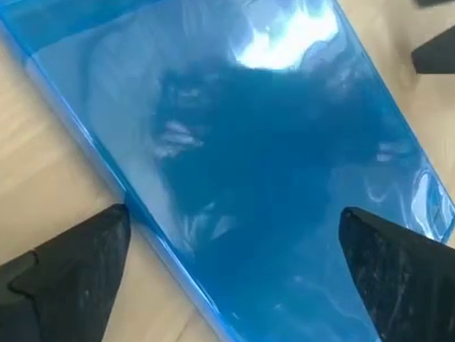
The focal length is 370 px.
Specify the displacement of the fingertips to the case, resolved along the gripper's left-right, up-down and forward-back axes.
0.3 centimetres left, 2.7 centimetres up, 2.3 centimetres forward

